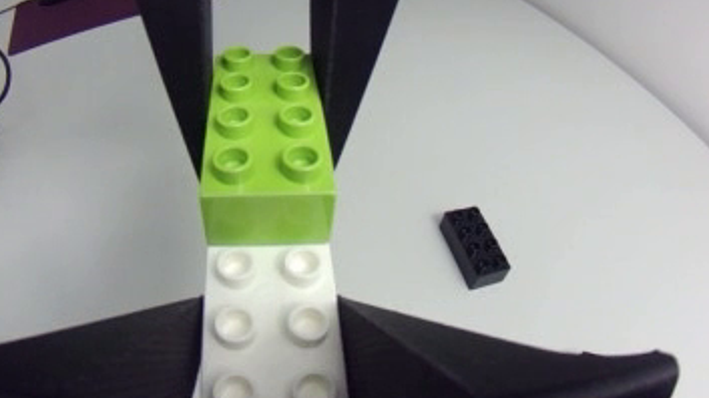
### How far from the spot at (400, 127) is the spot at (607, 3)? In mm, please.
Best guess: 476 millimetres.

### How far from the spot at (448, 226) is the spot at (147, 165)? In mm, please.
Best guess: 269 millimetres.

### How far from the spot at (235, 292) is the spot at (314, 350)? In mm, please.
Best guess: 23 millimetres.

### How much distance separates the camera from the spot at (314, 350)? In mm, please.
I'd say 98 millimetres.

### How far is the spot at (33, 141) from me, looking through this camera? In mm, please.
Around 392 millimetres.

